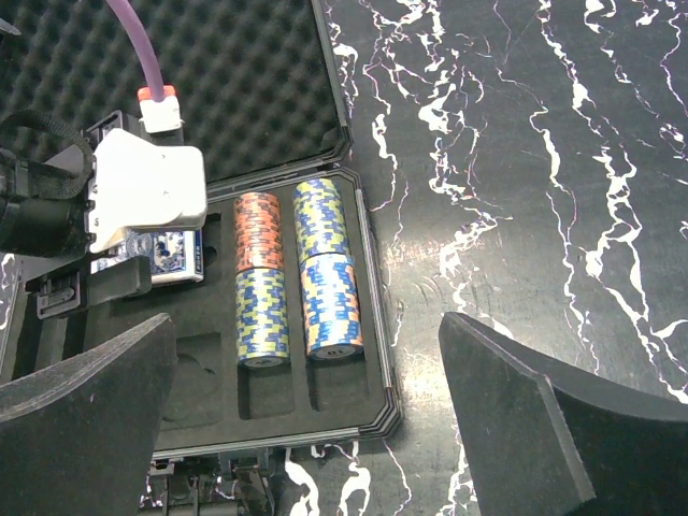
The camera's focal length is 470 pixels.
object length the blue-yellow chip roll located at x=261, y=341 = 0.072m
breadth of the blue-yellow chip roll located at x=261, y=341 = 0.036m
